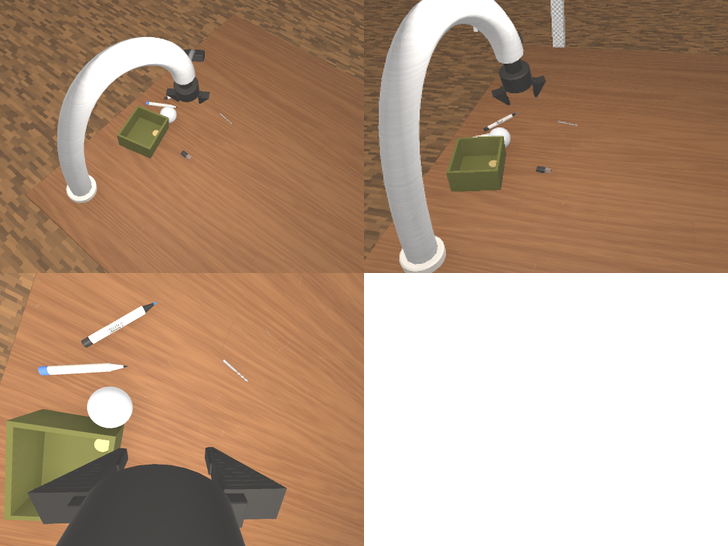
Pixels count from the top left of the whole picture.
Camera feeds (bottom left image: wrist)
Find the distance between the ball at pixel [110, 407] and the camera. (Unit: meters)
0.197 m, roughly.
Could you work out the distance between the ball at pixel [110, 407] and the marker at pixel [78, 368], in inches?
Estimated: 3.3 in.
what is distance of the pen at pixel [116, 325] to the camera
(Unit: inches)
It's about 8.6 in away.
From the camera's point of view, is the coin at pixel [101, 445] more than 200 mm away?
Yes
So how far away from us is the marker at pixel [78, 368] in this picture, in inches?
I'd estimate 8.8 in.
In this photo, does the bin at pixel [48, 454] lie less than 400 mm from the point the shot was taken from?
Yes
